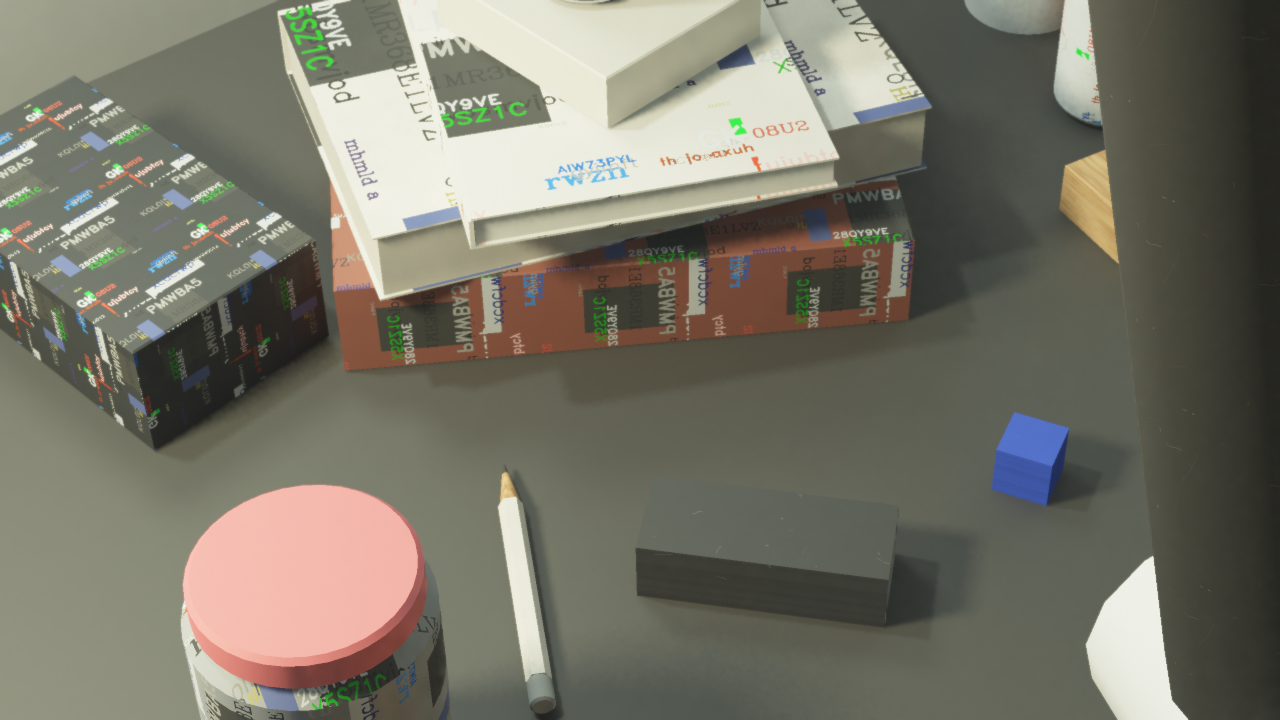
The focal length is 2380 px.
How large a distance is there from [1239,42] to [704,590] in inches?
17.70

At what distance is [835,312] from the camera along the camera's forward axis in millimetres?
1036

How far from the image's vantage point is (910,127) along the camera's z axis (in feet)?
3.373

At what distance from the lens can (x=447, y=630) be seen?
0.921 meters

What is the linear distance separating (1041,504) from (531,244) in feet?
0.775

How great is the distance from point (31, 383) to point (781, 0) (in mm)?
373

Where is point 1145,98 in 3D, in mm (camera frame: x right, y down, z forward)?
(115, -59, 541)

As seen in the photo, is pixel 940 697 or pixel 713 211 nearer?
pixel 940 697

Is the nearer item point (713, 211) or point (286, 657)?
point (286, 657)

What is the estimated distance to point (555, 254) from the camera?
1.006 metres

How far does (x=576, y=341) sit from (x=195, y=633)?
0.304 m

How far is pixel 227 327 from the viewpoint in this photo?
0.990m

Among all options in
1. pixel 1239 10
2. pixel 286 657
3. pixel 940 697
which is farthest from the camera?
pixel 940 697

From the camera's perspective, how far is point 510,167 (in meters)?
0.971

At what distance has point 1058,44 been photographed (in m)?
1.189

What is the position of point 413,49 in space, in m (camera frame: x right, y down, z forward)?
(-0.100, -0.137, 1.053)

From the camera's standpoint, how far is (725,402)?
1.010 m
